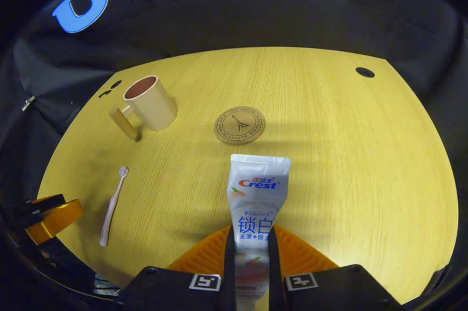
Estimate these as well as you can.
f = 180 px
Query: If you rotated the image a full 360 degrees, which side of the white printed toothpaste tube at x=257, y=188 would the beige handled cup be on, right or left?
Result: Left.
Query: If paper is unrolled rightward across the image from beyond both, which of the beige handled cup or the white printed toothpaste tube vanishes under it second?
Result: The white printed toothpaste tube.
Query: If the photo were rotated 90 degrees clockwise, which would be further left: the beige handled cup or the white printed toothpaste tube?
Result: The white printed toothpaste tube.
